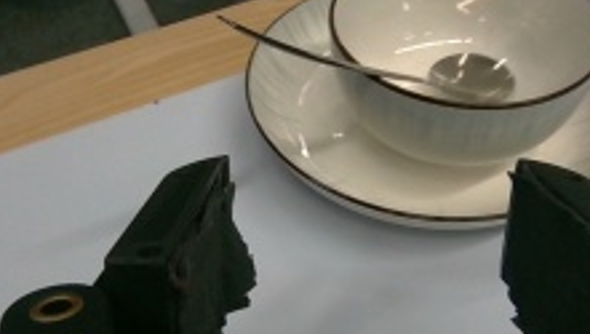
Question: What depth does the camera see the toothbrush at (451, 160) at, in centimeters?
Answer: I can't answer that: there isn't a toothbrush in the photo.

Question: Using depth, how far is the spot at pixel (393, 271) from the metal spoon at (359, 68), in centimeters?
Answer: approx. 8.7 cm

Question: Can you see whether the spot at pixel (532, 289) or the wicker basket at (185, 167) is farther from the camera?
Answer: I can't see the wicker basket here.

